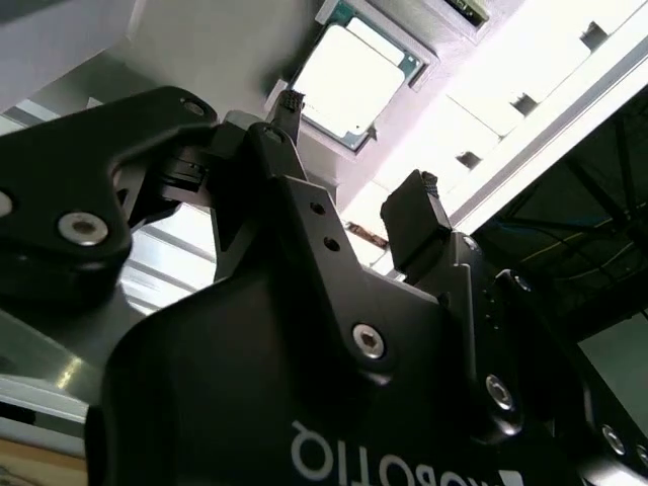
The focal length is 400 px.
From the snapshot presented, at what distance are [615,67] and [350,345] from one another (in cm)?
22.0

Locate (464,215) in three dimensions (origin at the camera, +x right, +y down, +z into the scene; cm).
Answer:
(9.2, -1.7, 26.0)

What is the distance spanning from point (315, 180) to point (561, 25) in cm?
14.4

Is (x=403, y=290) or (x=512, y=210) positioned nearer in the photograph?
(x=403, y=290)

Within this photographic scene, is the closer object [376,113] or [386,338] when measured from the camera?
[386,338]

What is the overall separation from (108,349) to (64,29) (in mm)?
116

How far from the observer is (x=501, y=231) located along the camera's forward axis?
4.127 ft

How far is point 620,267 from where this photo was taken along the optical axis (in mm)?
1351

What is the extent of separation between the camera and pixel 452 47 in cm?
18.8

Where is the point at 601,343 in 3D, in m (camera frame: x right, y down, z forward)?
(0.780, 0.284, 1.105)

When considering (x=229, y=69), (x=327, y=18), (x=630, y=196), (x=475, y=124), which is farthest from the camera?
(x=630, y=196)

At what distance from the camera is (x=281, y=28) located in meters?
0.18

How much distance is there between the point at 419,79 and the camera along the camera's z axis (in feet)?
0.61

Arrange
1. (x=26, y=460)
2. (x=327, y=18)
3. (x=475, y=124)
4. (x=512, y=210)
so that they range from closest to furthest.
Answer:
(x=327, y=18) < (x=475, y=124) < (x=26, y=460) < (x=512, y=210)

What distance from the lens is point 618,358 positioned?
3.506 feet

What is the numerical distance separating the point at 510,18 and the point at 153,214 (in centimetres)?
18.0

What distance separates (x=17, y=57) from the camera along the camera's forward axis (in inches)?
4.20

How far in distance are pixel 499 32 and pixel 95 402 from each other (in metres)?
0.22

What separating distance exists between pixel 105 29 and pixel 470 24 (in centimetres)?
14.6

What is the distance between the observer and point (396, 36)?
177 mm

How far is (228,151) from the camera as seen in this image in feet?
0.37

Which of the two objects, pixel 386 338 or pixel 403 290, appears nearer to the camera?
pixel 386 338

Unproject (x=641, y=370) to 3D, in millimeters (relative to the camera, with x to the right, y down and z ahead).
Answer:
(826, 332, 1024)
